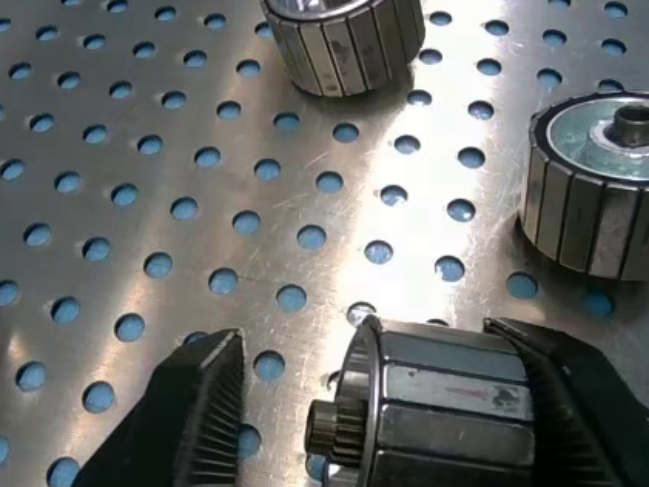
Can you tell how far the metal roller at (430, 444) is from the camera (cm)? A rough figure will do. Answer in JSON. Answer: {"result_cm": 8}
In three-dimensional space, how far apart are the metal roller at (430, 444) and point (552, 282) (cm)? A rough figure will do. Answer in JSON. Answer: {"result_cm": 6}
If I'm looking through this camera, how far away is point (552, 282) (cm)? A rough figure will do. Answer in JSON. Answer: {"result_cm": 12}
